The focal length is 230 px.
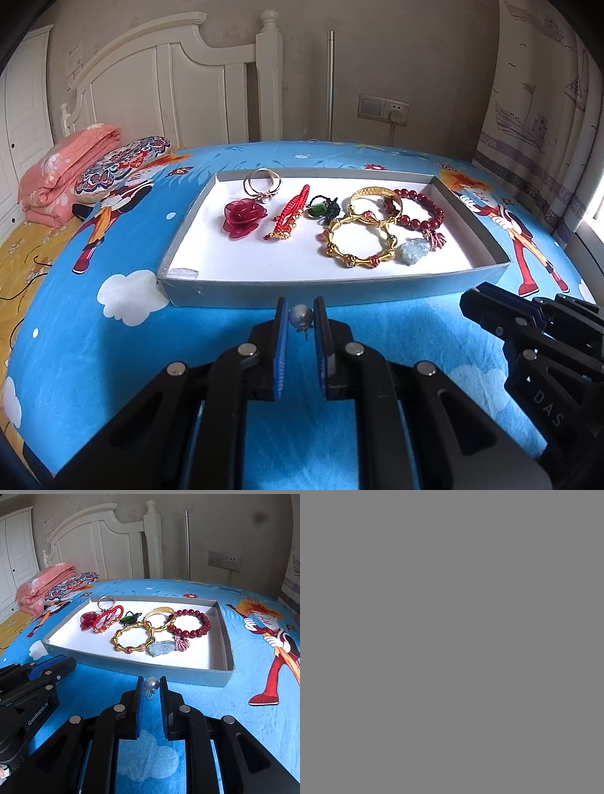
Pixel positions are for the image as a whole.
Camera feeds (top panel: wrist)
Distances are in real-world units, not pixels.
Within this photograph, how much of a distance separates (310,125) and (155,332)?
793 mm

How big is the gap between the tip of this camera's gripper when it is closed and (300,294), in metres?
0.016

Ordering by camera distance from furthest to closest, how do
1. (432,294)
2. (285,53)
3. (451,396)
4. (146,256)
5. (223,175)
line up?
(285,53) → (223,175) → (146,256) → (432,294) → (451,396)

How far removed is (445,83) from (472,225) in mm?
691

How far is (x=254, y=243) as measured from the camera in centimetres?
20.6

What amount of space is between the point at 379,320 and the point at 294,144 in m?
0.380

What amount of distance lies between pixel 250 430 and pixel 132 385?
0.276 ft

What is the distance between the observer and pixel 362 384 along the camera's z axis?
0.061m

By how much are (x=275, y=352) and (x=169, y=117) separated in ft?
3.330

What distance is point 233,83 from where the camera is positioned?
0.631 m

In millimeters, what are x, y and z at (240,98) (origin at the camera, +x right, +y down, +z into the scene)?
(-210, -519, 667)

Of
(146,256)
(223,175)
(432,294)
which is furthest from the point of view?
(223,175)

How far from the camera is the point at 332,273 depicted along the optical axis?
18.2 cm

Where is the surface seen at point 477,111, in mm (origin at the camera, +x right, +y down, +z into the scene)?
(634, -493, 545)

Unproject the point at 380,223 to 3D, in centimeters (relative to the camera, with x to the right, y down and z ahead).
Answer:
(7.6, -2.4, 21.3)

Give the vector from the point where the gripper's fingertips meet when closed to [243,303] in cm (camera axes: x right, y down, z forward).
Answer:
(-3.9, 0.3, 2.1)

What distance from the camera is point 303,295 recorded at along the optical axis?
14.7 cm

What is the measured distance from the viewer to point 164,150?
0.589 meters

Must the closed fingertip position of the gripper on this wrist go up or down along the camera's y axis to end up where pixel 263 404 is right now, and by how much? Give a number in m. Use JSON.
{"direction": "down", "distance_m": 0.053}

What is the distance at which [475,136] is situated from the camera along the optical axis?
0.610m

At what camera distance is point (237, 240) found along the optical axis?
0.687 feet

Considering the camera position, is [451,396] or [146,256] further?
[146,256]

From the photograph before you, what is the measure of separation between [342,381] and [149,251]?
217 millimetres

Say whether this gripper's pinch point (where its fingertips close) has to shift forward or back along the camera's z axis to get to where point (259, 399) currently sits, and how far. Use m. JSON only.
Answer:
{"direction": "back", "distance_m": 0.064}

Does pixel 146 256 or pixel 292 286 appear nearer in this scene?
pixel 292 286

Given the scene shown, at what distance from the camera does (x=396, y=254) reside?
199 mm

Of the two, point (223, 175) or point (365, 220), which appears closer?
point (365, 220)
